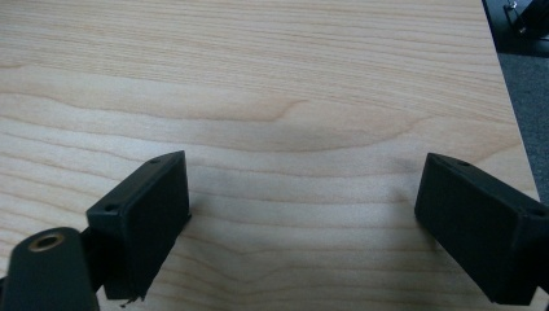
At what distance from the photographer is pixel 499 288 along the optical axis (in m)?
0.062

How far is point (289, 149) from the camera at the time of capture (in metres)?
0.113

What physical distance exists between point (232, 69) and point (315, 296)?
0.333ft

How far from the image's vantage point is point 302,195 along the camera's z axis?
104 mm

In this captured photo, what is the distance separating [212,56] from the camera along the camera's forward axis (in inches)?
5.40

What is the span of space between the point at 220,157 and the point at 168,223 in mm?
39

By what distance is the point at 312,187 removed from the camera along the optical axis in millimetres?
105

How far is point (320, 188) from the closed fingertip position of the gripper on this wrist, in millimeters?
13

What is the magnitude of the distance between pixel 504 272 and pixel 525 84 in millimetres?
1217

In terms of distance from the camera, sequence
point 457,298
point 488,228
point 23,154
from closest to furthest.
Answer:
point 488,228 → point 457,298 → point 23,154

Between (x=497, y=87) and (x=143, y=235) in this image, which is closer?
(x=143, y=235)

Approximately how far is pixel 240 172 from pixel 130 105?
6.0 cm

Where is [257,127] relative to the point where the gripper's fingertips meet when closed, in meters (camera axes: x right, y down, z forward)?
(-0.016, -0.018, 0.005)

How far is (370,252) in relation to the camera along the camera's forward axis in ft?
0.310

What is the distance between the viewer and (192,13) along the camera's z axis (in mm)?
152

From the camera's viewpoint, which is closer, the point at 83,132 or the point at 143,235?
the point at 143,235

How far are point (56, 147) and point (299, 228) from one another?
4.07 inches

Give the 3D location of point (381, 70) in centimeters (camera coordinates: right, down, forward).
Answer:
(5.1, -4.0, 13.2)

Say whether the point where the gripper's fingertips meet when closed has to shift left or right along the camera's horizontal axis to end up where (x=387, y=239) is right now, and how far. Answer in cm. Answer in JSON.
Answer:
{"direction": "right", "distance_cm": 3.0}

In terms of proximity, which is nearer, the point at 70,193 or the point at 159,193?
the point at 159,193

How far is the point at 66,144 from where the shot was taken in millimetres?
114

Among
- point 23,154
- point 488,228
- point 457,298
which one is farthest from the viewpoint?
point 23,154

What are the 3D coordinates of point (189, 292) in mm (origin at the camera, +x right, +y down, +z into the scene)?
(-27, 44, 89)

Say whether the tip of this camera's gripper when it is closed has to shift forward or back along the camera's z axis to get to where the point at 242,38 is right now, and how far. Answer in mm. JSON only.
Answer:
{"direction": "forward", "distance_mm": 30}

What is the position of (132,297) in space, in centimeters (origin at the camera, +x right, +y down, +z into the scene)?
(-3.2, 3.2, 6.4)

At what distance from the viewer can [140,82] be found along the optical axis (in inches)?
5.11

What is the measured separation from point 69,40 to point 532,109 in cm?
120.4
